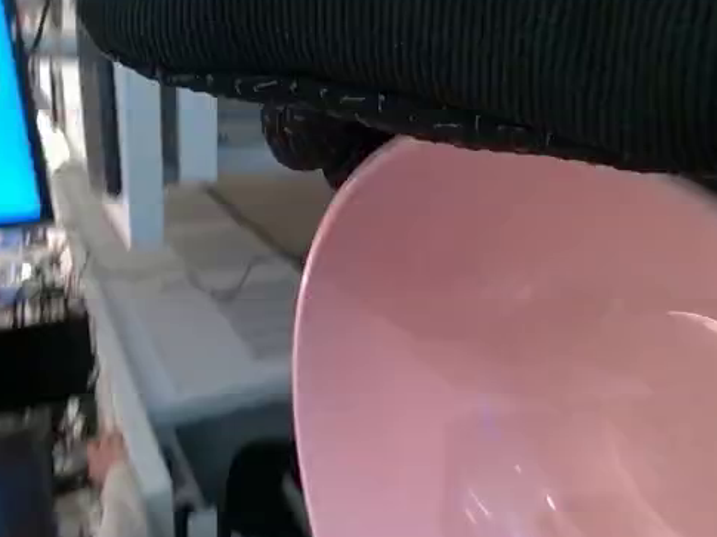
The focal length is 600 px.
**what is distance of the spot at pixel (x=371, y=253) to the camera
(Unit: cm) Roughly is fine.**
16 cm

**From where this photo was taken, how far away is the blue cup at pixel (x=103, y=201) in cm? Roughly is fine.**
This photo doesn't show any blue cup.

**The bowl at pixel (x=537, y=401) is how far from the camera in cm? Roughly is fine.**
19 cm

